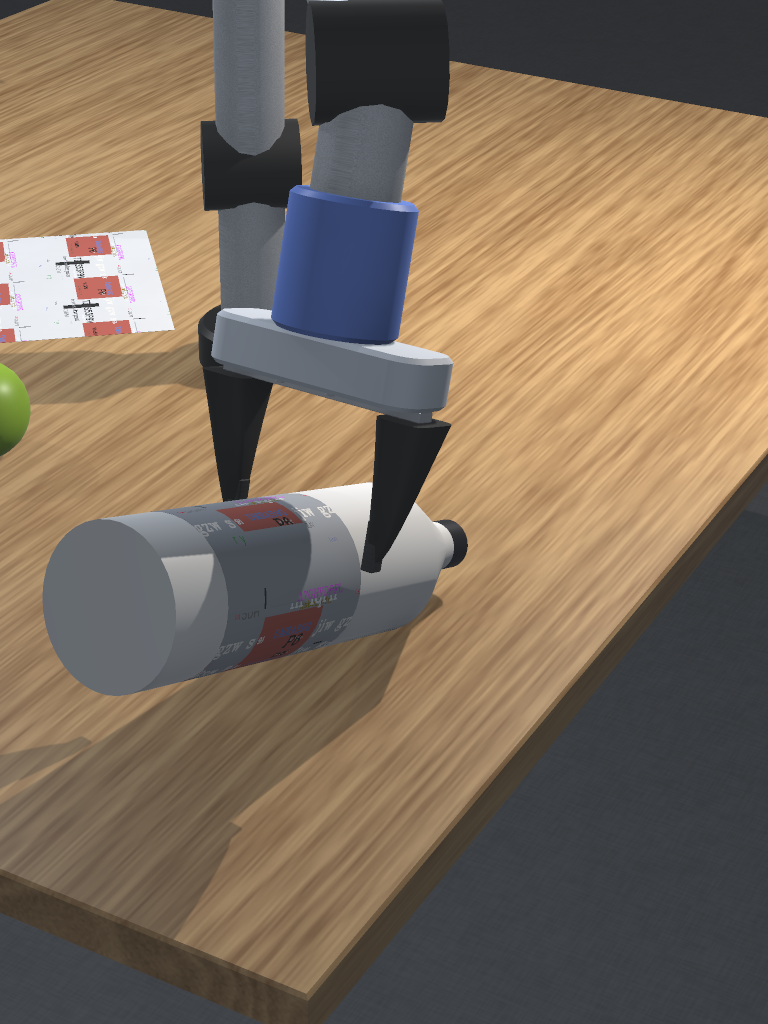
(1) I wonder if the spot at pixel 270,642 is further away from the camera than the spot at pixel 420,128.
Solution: no
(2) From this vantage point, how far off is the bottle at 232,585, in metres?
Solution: 1.01
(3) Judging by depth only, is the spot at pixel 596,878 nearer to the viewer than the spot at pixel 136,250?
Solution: no
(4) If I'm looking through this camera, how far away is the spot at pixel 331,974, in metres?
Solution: 0.96
